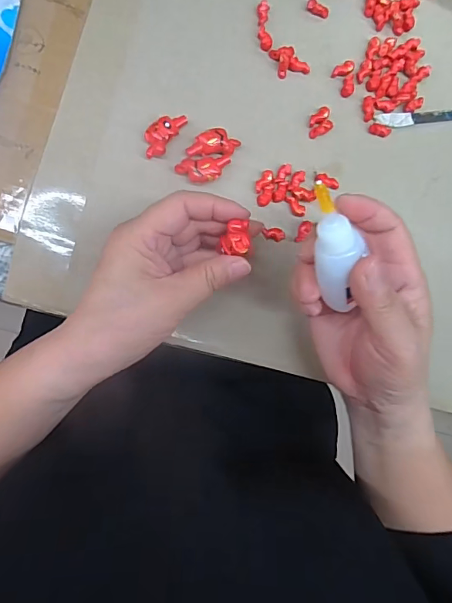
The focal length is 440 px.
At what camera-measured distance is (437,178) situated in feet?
1.120

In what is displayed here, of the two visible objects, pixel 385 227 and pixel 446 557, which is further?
pixel 446 557

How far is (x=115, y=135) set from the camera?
30.2 cm

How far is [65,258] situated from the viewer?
300 mm

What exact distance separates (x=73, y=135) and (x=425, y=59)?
11.16 inches

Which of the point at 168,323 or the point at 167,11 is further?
the point at 167,11

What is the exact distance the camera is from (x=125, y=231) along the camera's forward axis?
240 millimetres

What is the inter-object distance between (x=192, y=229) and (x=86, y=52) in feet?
0.516

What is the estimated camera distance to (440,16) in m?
0.341

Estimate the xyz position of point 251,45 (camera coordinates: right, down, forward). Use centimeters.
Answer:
(1.9, -19.5, 31.5)

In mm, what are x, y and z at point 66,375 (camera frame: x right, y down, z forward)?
(-90, 40, 254)

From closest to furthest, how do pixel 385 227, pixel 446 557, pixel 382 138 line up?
1. pixel 385 227
2. pixel 446 557
3. pixel 382 138

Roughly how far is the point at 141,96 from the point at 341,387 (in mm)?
242

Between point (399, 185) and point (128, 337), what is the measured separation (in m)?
0.241

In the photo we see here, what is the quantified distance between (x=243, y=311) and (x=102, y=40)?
218mm

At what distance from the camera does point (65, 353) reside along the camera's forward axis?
0.247 meters

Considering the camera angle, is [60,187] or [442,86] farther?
[442,86]

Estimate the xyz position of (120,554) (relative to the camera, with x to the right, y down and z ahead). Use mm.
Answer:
(-59, 139, 264)

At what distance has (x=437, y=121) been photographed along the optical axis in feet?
1.118

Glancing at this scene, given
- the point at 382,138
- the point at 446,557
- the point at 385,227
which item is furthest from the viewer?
the point at 382,138

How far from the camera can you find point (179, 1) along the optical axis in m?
0.303

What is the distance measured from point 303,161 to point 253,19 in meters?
0.115

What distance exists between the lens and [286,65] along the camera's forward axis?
31.3cm
